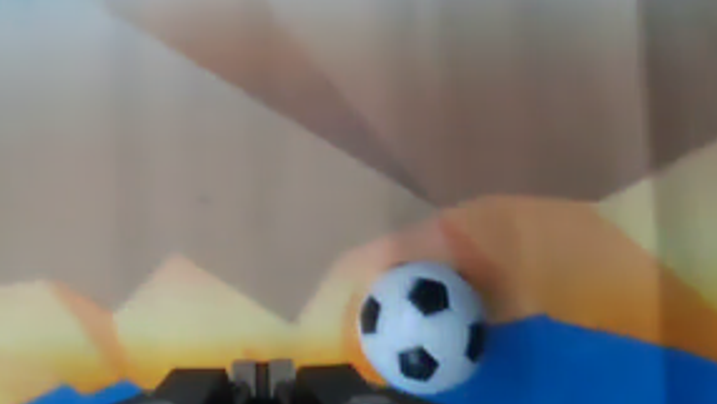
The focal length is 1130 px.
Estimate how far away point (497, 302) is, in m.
0.330
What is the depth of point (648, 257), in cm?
33.1
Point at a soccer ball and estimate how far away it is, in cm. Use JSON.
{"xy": [422, 327], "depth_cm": 29.7}
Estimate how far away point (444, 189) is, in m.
0.333
